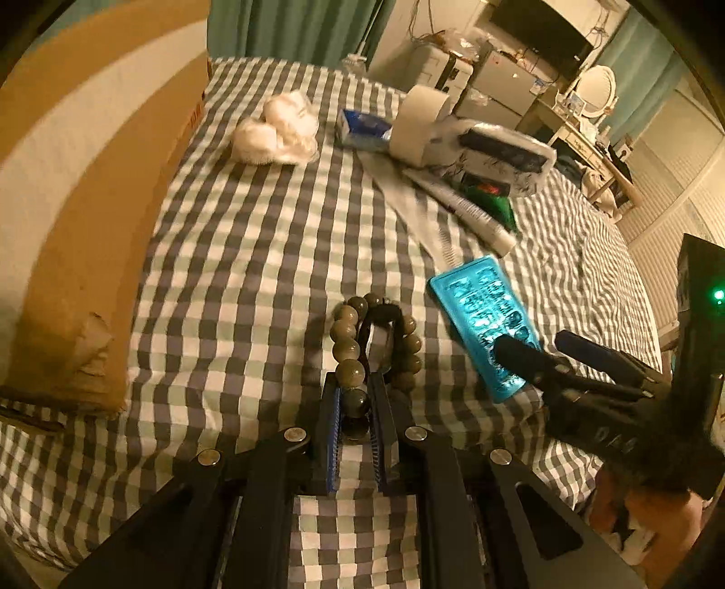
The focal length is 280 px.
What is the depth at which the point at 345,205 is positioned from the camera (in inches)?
7.59

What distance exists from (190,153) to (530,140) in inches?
11.24

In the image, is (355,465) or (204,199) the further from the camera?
(204,199)

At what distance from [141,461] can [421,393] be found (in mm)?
156

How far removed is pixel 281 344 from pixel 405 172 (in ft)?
0.588

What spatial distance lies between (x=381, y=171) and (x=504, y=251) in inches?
4.88

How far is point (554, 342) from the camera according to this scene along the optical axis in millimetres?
190

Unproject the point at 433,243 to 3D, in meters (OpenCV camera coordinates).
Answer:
(0.062, -0.050, 0.200)

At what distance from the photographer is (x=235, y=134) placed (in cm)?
15.8

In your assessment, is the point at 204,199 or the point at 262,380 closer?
the point at 262,380

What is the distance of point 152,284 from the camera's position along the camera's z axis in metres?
0.132

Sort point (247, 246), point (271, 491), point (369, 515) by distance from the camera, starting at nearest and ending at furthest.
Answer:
point (271, 491) → point (369, 515) → point (247, 246)

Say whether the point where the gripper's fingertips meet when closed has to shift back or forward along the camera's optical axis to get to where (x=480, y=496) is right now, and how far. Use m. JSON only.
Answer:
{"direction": "back", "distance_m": 0.074}

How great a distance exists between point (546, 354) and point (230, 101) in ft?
1.097

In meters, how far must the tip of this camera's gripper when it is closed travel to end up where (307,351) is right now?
0.028

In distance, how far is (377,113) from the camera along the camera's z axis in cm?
25.8

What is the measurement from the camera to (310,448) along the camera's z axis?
7.4 cm

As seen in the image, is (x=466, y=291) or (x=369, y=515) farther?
(x=466, y=291)

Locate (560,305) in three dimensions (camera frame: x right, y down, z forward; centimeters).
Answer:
(21.0, -0.4, 22.4)

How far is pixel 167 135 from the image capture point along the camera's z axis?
113 mm

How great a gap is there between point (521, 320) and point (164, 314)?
23.5 cm

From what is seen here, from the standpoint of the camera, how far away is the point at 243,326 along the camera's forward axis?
0.138m

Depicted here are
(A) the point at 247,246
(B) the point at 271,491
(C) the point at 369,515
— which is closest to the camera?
(B) the point at 271,491

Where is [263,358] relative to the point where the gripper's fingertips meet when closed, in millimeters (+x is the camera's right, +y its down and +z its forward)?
(-43, -10, 3)

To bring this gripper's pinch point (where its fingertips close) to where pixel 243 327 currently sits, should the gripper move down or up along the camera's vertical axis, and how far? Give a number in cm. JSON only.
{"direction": "up", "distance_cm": 2.5}

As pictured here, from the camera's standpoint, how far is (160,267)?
0.137m

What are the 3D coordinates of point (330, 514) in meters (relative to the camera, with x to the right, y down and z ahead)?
(-0.010, 0.100, 0.110)
